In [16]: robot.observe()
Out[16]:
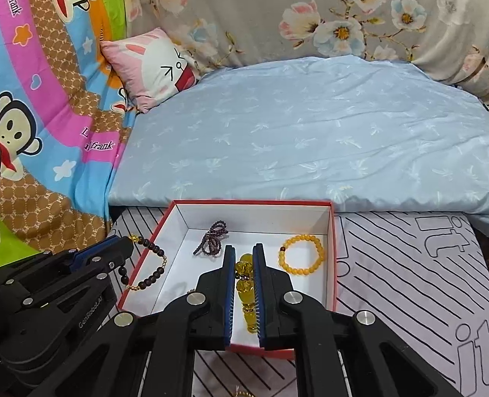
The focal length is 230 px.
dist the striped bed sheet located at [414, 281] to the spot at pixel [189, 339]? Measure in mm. 295mm
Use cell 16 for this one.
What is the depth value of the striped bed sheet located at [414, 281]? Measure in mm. 230mm
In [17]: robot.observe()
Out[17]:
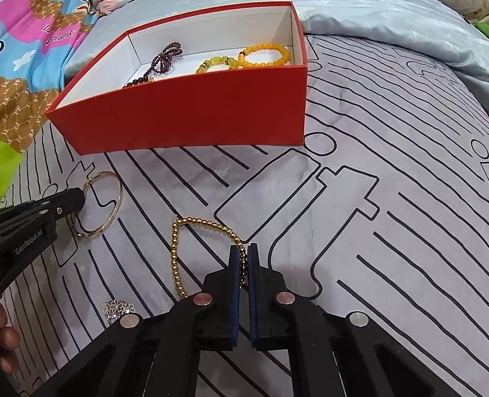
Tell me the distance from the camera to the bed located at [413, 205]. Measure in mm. 129mm
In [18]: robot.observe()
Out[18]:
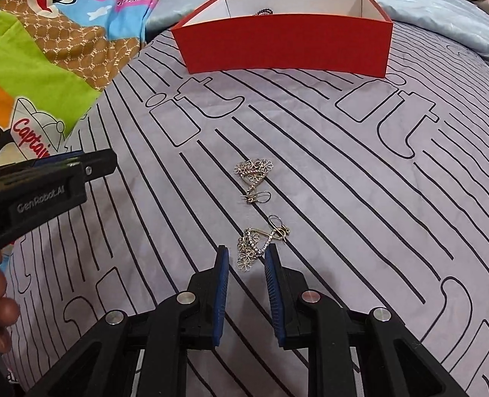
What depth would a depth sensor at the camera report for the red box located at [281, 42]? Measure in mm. 191mm
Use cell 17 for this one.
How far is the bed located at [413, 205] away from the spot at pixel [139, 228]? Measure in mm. 189mm
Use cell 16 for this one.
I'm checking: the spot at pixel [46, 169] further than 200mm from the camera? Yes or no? Yes
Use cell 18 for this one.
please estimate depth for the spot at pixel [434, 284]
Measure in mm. 102mm
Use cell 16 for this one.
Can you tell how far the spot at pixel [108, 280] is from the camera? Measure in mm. 114mm
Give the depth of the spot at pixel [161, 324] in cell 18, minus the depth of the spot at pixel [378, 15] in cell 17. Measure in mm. -179mm
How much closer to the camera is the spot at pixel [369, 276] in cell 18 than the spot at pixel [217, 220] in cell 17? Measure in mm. 30mm
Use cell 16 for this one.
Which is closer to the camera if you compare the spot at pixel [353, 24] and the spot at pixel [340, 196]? The spot at pixel [340, 196]
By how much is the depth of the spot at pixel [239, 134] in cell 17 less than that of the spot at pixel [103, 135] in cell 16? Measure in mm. 392mm
